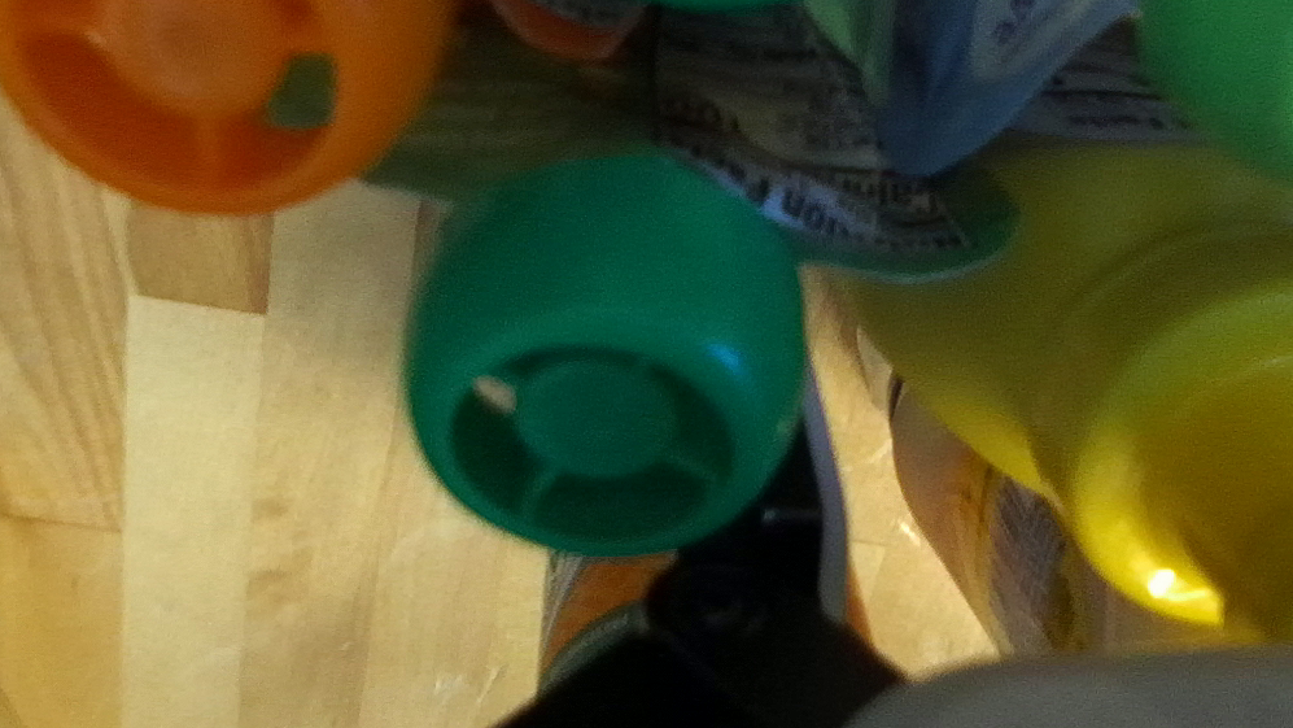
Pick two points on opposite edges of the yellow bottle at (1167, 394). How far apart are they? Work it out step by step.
True size: about 4.8 cm
Edge pixels: (1167, 145), (1167, 614)
Size in the image = 614 - 145 = 469 px
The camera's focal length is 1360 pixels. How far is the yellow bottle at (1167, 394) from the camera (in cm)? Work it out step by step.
Depth = focal length * true size / size in the image = 1360 * 4.8 / 469 = 13.9 cm
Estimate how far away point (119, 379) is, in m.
0.286
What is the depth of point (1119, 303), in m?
0.135
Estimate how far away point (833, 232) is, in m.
0.116
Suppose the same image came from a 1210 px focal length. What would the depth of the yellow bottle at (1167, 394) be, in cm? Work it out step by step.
Depth = focal length * true size / size in the image = 1210 * 4.8 / 469 = 12.4 cm
